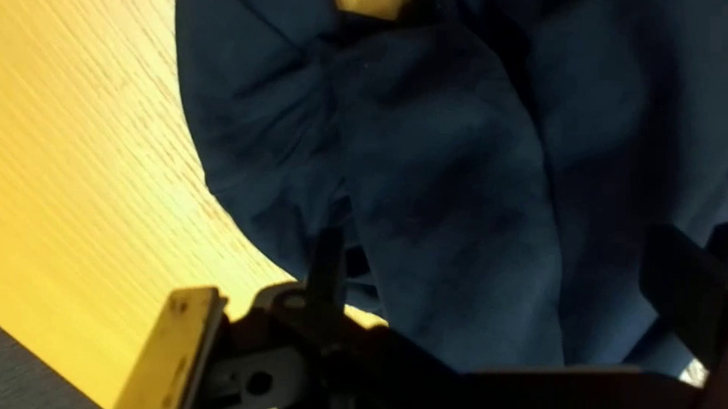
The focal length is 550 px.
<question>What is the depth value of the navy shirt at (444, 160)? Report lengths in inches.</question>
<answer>roughly 7.7 inches</answer>
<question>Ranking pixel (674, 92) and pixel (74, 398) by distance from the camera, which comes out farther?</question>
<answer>pixel (74, 398)</answer>
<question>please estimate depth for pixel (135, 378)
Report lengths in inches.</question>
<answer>roughly 3.6 inches</answer>
